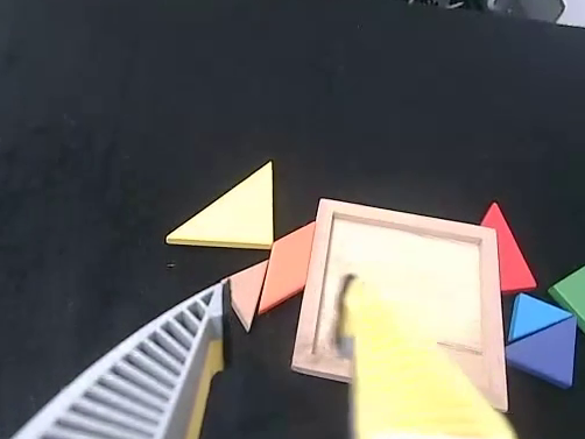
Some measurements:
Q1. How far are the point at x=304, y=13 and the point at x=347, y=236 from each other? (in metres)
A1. 0.244m

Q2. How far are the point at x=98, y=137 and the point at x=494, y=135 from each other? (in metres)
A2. 0.322m

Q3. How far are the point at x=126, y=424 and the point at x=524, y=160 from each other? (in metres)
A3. 0.435m

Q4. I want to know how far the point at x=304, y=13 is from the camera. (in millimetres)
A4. 500mm

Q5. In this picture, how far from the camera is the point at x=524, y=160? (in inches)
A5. 17.7in

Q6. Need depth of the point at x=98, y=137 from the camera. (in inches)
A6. 15.0in

